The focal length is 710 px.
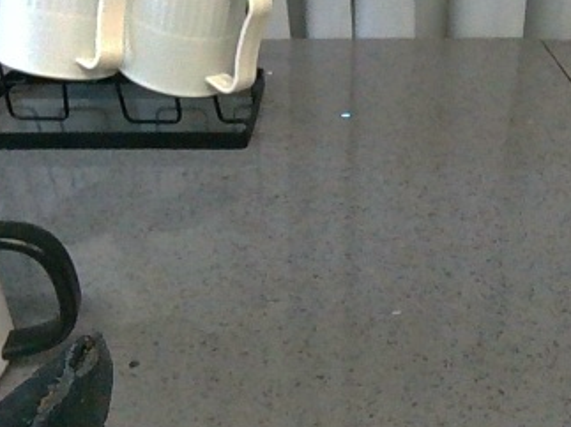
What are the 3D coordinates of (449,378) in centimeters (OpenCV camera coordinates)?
(7.2, 7.2, 30.5)

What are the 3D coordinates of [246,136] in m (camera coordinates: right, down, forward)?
(-0.027, -0.055, 0.503)

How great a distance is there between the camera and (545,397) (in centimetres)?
29.3

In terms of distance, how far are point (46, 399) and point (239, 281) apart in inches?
11.24

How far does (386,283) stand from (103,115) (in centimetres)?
29.1

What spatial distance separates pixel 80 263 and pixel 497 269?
225 mm

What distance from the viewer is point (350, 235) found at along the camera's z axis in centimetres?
40.1

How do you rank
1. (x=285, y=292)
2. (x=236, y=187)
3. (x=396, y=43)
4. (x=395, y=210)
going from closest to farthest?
(x=285, y=292)
(x=395, y=210)
(x=236, y=187)
(x=396, y=43)

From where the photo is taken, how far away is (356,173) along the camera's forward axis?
464 mm

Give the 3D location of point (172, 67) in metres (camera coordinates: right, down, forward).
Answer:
(-0.071, -0.092, 0.445)

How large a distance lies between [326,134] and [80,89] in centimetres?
22.2

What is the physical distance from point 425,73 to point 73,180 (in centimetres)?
31.8

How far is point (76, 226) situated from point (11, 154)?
0.394 feet

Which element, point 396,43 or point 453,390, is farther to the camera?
point 396,43

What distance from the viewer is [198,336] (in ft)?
1.103

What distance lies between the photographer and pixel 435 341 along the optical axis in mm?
325

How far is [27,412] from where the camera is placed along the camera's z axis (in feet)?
0.274

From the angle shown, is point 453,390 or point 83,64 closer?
point 453,390

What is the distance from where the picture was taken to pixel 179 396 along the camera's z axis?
304 mm

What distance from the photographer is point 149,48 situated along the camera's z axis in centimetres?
44.1

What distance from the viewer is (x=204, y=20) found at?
16.87 inches

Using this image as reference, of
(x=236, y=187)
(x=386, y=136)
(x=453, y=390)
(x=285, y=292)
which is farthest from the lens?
(x=386, y=136)

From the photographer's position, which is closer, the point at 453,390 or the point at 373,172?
the point at 453,390
